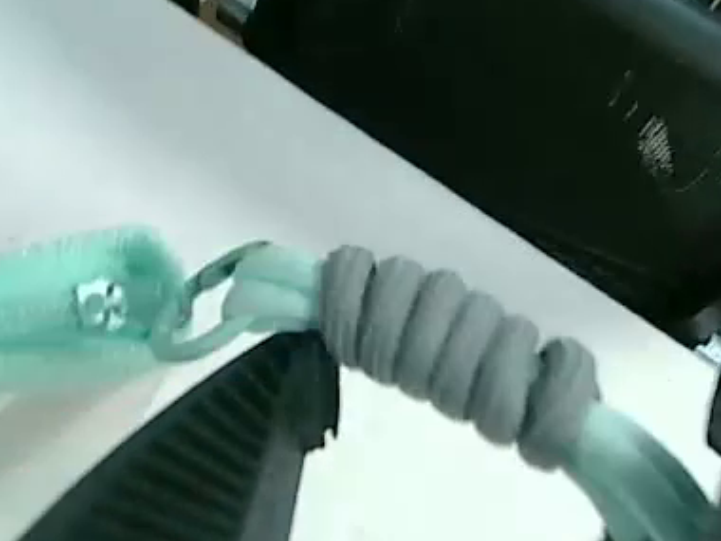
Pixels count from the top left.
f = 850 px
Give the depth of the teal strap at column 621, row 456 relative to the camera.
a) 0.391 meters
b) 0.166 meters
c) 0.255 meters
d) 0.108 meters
d
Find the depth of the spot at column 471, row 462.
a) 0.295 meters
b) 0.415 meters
b
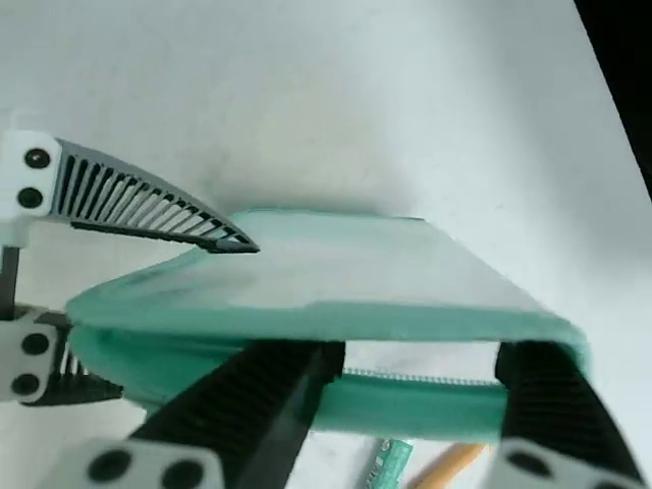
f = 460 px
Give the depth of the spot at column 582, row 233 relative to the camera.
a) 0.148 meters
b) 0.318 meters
b
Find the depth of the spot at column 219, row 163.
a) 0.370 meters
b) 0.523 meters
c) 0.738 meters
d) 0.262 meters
d
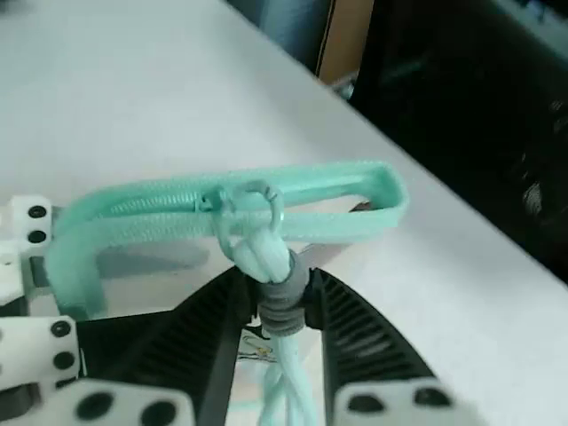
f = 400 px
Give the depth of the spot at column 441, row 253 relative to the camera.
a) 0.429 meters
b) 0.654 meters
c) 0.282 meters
a
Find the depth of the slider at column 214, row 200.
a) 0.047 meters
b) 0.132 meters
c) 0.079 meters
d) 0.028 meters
b
